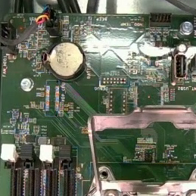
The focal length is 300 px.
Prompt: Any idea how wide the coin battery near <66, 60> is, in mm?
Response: 22 millimeters.

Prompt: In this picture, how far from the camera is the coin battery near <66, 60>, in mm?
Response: 172 millimeters.

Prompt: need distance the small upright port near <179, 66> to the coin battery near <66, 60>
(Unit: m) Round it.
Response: 0.06 meters.

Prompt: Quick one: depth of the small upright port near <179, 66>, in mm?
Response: 166 millimeters.

